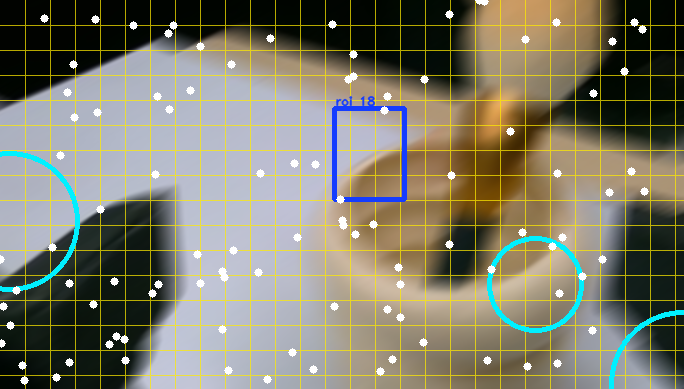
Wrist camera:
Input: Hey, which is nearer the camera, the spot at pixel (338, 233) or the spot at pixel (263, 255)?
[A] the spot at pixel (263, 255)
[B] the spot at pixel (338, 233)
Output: B
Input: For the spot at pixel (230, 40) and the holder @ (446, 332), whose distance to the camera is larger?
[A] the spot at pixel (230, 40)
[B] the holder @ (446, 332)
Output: A
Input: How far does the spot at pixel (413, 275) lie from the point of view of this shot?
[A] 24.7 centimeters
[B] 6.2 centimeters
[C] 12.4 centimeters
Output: A
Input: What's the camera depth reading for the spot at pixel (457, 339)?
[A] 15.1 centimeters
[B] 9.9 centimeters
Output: A
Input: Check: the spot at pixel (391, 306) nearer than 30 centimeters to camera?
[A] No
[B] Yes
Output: B
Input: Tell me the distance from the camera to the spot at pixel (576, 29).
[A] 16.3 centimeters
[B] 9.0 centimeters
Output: A
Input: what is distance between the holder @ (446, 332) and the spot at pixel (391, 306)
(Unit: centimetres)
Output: 1.9 centimeters
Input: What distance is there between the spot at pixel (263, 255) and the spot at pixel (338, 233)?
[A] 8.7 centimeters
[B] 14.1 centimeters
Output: B
